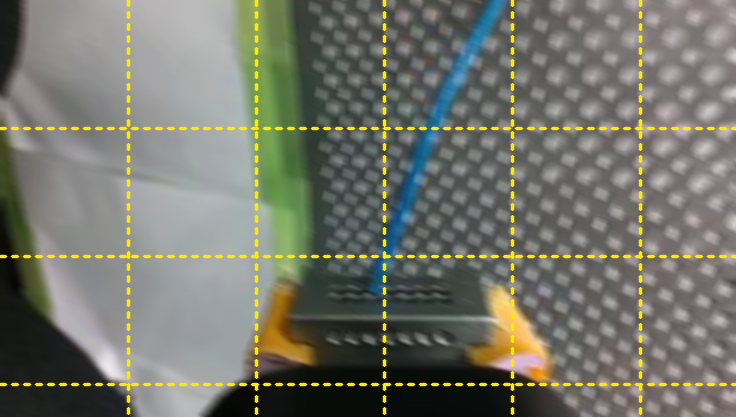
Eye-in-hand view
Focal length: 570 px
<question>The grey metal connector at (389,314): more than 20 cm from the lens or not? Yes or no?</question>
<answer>No.</answer>
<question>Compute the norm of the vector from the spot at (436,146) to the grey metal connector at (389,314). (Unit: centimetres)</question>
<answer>About 28.7 cm.</answer>
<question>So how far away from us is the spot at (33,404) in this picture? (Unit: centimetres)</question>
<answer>About 65.7 cm.</answer>
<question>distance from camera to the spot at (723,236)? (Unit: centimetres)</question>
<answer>About 31.5 cm.</answer>
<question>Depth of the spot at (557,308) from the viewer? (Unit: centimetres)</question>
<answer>About 37.5 cm.</answer>
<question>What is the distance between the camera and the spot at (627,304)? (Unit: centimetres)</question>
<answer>About 35.2 cm.</answer>
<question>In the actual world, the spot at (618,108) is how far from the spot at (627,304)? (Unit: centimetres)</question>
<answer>About 12.2 cm.</answer>
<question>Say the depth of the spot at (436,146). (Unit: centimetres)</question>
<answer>About 39.0 cm.</answer>
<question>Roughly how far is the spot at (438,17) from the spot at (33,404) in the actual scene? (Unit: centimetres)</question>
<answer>About 62.4 cm.</answer>
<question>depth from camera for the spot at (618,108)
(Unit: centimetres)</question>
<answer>About 32.6 cm.</answer>
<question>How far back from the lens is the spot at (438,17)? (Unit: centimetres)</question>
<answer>About 36.7 cm.</answer>
